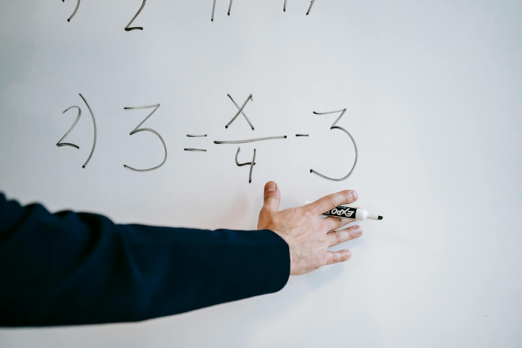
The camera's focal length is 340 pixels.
The maximum extent of the handwritten equation at (x=204, y=135) is roughly 45.8 centimetres.
Width-wise, the handwritten number 3 at (x=349, y=134) comes in at 8.2 centimetres.
The estimated length of the expo dry erase marker at (x=349, y=213) is 11.5 centimetres.
A grasp on the expo dry erase marker at (x=349, y=213) requires a jaw opening of about 1.7 centimetres.
The real-world distance between the expo dry erase marker at (x=349, y=213) and the handwritten number 3 at (x=349, y=134) is approximately 12.1 centimetres.
The camera is separated from the handwritten equation at (x=204, y=135) by 54.4 centimetres.
